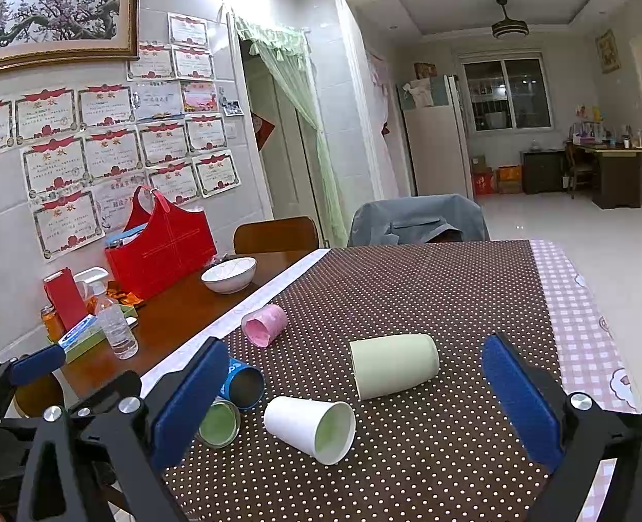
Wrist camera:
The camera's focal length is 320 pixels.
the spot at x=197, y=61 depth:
1.302 m
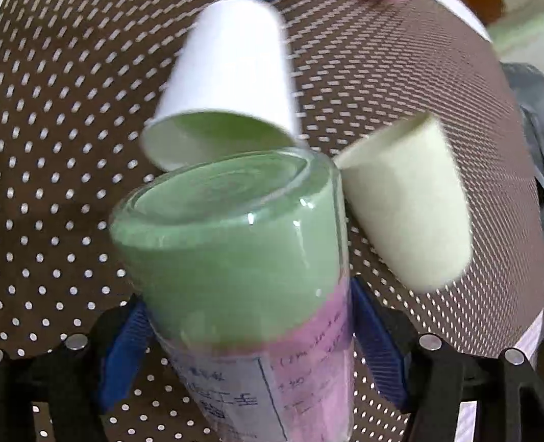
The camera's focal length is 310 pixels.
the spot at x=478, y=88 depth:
0.395 m
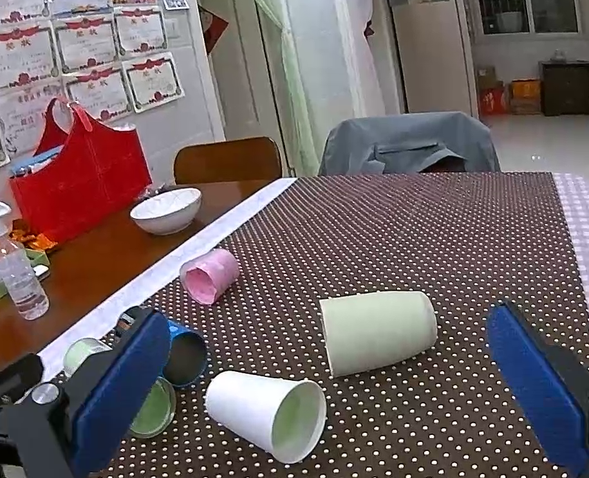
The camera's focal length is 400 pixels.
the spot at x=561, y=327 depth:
0.342 m
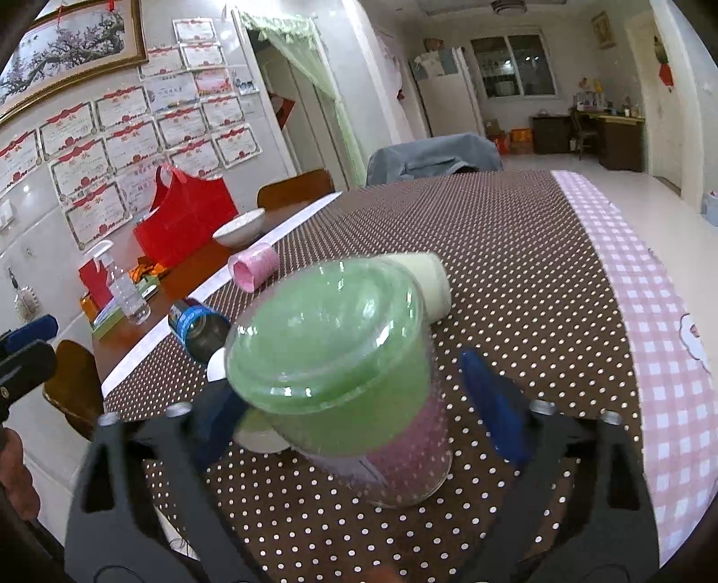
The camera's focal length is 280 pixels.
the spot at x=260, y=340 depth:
0.081 m
